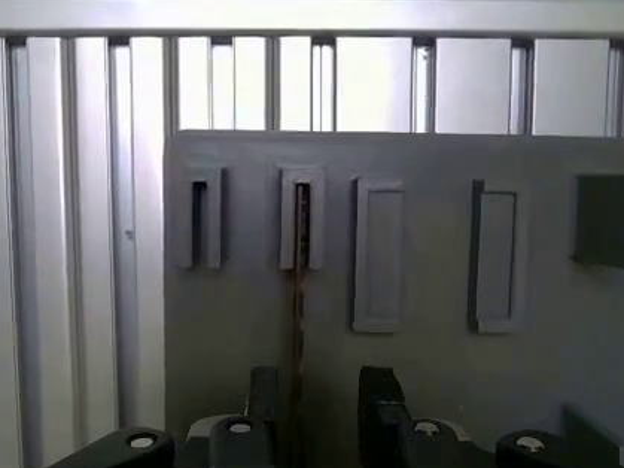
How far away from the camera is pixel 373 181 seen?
0.221m

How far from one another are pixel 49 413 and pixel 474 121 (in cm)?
20.8

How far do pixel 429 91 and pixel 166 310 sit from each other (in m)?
0.134

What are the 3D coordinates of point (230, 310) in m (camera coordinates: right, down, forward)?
(-0.032, 0.030, 0.228)

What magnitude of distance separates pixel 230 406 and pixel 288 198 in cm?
8.6

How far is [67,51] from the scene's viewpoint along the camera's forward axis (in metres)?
0.222

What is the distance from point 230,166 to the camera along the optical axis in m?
0.222

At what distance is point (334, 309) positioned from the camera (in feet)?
0.757

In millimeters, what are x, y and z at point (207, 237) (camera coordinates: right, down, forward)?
(-38, 1, 211)

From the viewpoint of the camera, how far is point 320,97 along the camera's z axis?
0.759 feet

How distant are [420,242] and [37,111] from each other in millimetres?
157

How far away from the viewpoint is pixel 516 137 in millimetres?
231

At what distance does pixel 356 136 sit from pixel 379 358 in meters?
0.087

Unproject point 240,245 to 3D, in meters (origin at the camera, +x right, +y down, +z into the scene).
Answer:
(-0.028, 0.004, 0.225)

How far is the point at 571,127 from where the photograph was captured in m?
0.240

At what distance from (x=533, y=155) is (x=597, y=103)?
37mm

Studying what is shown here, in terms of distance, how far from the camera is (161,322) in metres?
0.233

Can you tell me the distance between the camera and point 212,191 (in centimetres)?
20.5
